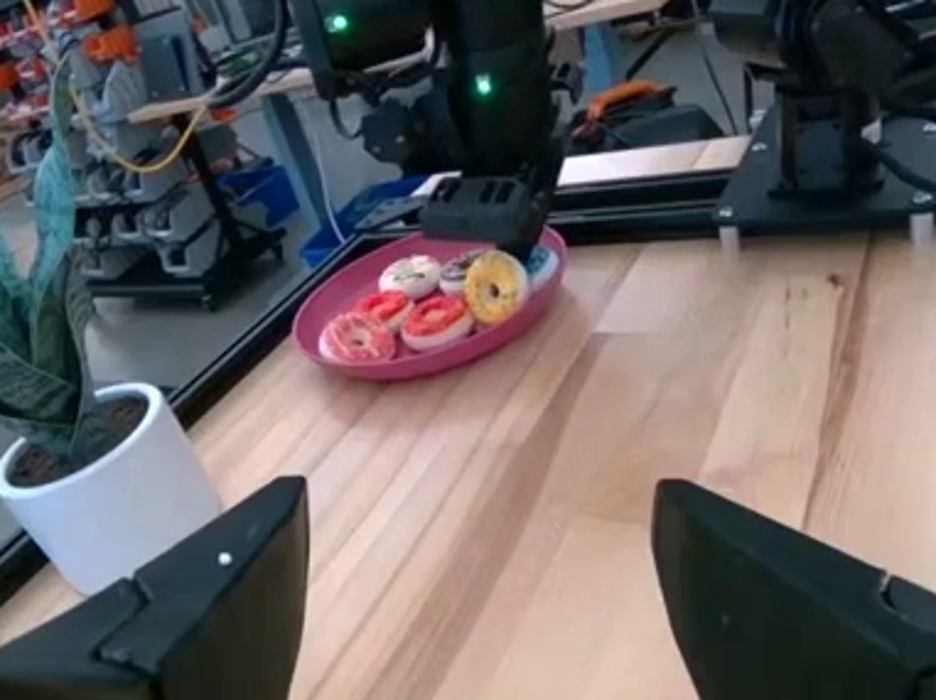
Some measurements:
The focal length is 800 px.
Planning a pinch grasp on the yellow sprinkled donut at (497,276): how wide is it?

About 1.7 inches

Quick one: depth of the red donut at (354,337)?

About 20.4 inches

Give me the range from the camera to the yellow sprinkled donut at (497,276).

About 19.5 inches

